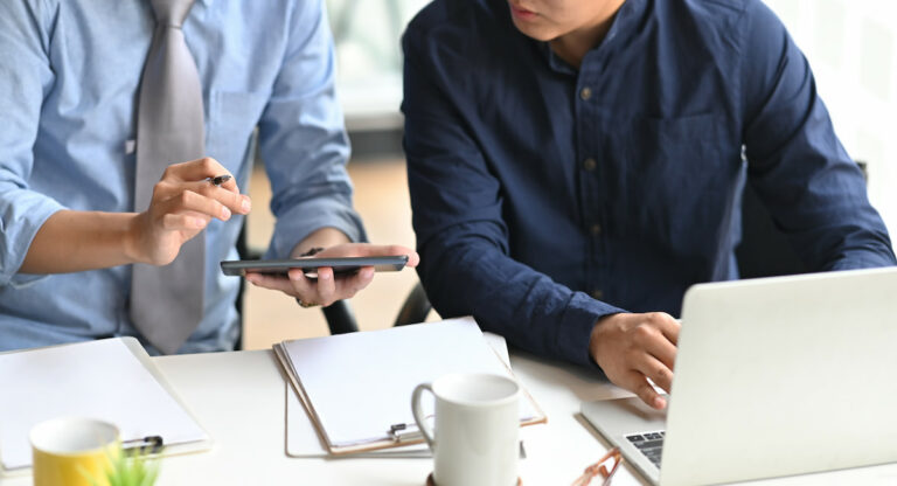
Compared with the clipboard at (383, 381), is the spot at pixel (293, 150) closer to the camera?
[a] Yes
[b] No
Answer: [b]
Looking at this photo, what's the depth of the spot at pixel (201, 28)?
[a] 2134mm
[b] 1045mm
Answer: [a]
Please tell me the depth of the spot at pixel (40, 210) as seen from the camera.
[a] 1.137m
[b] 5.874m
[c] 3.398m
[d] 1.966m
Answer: [d]
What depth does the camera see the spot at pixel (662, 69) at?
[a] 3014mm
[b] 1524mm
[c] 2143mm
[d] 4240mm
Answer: [c]
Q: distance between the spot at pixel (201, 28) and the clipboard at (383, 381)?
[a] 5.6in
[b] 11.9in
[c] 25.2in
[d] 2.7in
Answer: [c]
